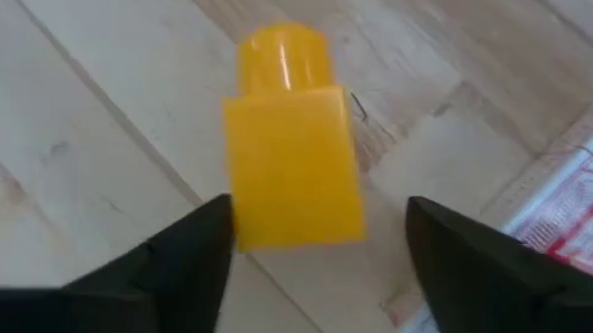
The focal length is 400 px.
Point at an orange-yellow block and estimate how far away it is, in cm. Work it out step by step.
Position in the image: (291, 153)
Edges: (274, 25), (302, 245)
Apparent size = sqrt((302 - 274)^2 + (245 - 25)^2) = 222 px
True size ≈ 5.6 cm
Distance from the camera = focal length * true size / apparent size = 400 * 5.6 / 222 = 10.1 cm
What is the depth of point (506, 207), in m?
0.110
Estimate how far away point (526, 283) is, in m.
0.061
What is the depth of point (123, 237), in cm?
13.1
